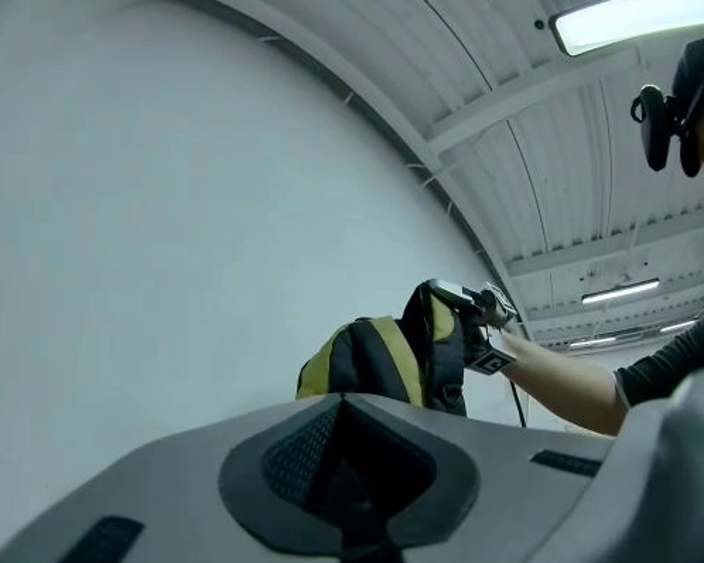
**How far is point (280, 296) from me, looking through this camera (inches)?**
20.1 inches

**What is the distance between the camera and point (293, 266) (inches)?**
21.9 inches

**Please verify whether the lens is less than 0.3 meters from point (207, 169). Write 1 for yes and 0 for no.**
0

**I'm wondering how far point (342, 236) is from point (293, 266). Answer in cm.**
23.2 centimeters

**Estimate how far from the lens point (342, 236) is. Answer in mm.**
717 millimeters

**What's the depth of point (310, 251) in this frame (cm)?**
60.9 centimeters

